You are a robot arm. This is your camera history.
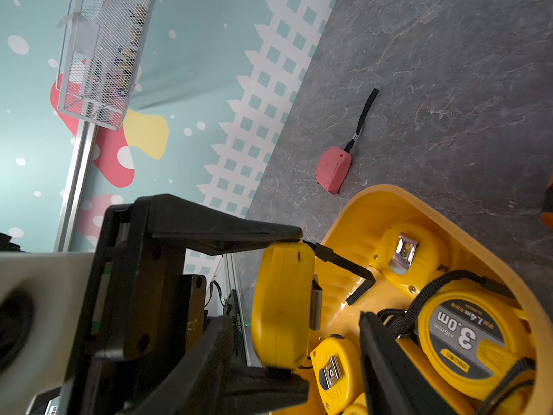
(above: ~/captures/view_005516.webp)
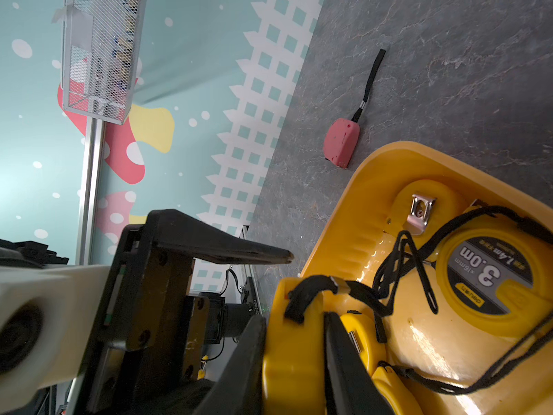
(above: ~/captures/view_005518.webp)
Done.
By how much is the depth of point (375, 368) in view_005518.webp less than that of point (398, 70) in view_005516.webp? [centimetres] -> 9.4 cm
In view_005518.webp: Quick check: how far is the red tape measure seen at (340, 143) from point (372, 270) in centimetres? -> ~16.3 cm
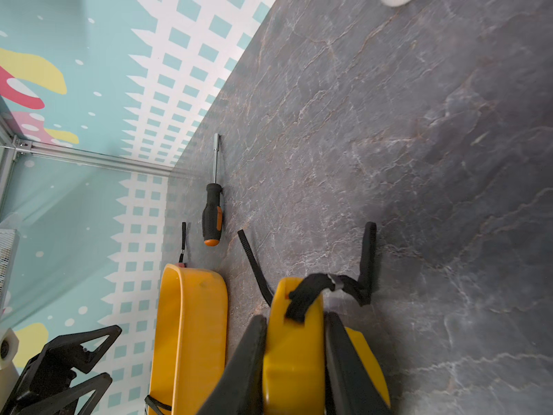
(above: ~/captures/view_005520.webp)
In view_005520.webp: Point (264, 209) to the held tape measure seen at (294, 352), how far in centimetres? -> ~21.4 cm
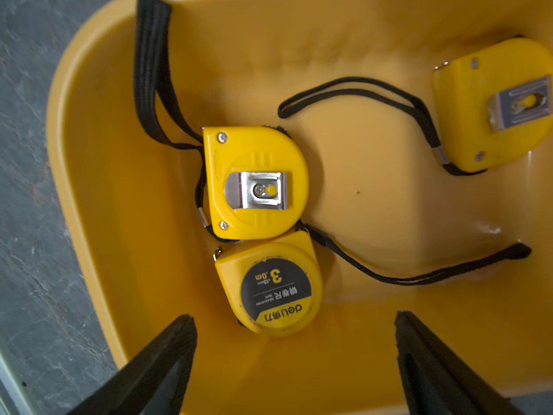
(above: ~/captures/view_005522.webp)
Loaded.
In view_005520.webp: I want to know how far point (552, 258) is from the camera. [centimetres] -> ~8.6 cm
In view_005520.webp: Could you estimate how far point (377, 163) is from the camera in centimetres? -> ~15.7 cm
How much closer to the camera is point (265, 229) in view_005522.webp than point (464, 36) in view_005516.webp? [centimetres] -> 9.6 cm
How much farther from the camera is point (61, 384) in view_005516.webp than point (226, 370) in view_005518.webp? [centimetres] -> 3.1 cm
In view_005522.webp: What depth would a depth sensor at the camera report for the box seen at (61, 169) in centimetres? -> ~8.5 cm
